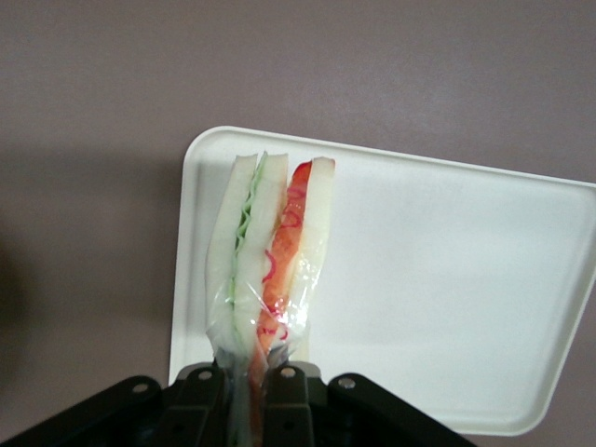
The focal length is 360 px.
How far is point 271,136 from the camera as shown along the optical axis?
290 mm

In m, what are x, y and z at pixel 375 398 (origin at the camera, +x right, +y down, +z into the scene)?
(0.021, 0.048, 0.103)

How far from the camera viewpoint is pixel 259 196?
0.15 meters

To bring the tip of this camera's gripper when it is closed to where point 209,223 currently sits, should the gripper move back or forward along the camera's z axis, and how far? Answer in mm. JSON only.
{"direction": "forward", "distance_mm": 140}

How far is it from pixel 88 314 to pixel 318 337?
206mm

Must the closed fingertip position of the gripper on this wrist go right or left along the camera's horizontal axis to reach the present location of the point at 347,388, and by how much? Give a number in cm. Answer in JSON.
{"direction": "right", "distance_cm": 2.6}

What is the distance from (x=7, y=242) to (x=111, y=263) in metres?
0.08

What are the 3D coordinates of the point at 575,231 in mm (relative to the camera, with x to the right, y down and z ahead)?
(258, 3, 337)

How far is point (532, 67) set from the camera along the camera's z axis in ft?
0.98

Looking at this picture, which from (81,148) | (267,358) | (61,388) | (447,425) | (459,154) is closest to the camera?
(267,358)

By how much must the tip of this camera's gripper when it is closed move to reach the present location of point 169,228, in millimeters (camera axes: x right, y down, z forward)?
(-99, -52, 141)

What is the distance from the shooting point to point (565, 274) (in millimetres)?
347

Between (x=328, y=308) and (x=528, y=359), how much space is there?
219mm

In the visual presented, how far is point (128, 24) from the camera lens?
26.5 cm

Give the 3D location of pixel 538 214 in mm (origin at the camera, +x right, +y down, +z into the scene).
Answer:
(219, -13, 330)

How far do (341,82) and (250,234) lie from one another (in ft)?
0.65

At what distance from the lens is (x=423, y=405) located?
0.37 meters

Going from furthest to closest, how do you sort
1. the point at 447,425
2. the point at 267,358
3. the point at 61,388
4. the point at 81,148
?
the point at 447,425 → the point at 61,388 → the point at 81,148 → the point at 267,358

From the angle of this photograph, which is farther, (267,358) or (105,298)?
(105,298)

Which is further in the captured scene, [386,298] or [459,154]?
[386,298]

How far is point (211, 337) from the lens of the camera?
131mm

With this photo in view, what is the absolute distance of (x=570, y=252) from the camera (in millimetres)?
342

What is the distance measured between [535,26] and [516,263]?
0.20m

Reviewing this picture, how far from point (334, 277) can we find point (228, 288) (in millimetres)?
205

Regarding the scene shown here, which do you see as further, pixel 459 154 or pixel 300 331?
pixel 459 154

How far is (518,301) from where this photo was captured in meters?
0.35

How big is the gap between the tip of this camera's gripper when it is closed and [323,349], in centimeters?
19.2
